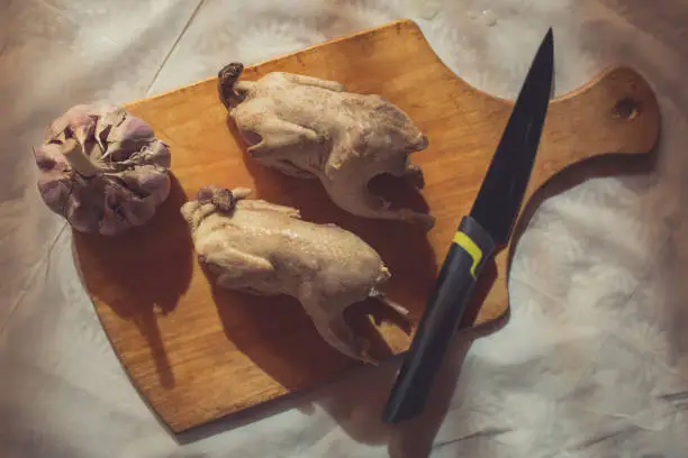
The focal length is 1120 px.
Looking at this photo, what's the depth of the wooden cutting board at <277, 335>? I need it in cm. The camera is separated from the wooden cutting board at <277, 335> by 60.6 cm.
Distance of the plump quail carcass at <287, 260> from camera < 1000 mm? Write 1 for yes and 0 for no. 1
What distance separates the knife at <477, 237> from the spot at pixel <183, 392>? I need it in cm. distance from the knife at <477, 237> to the spot at pixel <183, 392> is roughly 17.8 cm
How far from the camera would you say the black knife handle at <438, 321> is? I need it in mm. In this image, the depth of the black knife handle at <438, 321> is roughly 592 mm.
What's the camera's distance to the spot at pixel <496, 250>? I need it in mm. Along the camera's viewing axis, the spot at pixel <496, 250> is 617 mm out.
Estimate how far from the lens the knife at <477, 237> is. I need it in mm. The knife at <477, 237> is at a depth of 595 mm.
